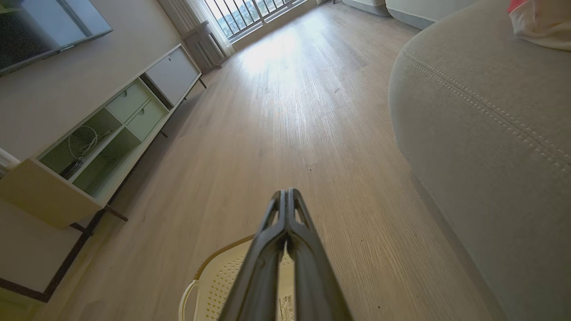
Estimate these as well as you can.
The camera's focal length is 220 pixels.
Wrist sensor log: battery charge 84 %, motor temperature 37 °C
Operator: Is the surface at [190, 170] less than 2 ft from the camera?
Robot: nope
Operator: How far is the surface at [42, 180] from where the picture was taken (feet)? A rough figure will do.
Robot: approximately 3 ft
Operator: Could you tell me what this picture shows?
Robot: It is a tilted view of a bright living room with a wood-look floor, a grey sofa, a low cabinet along the wall, and a dark gripper pointing into the room above a perforated, pale yellow container.
Operator: What's the range from the camera to the low media cabinet at [111, 129] (feet)? A rough figure will do.
Robot: approximately 5 ft
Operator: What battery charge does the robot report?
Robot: 84 %
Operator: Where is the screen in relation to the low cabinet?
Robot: The screen is on the wall above the low cabinet.
Operator: At what distance from the camera does the pale curtain at [192, 14] appear (feet)? A rough figure will do.
Robot: approximately 10 ft
